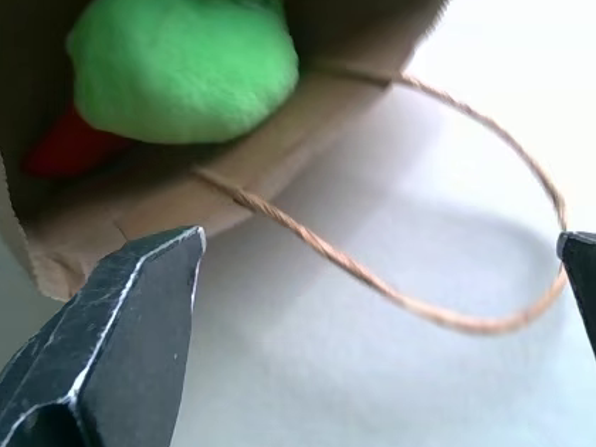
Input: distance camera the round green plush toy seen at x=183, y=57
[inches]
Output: I'd estimate 7.7 in.
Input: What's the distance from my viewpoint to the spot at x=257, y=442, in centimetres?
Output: Looks like 18.2 cm.
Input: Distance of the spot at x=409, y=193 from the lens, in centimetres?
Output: It's roughly 20.0 cm from the lens.
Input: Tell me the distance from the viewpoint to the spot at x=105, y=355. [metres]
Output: 0.065 m, roughly.
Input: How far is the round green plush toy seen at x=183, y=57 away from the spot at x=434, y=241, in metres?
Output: About 0.109 m.
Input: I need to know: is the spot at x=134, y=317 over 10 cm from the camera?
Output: No.
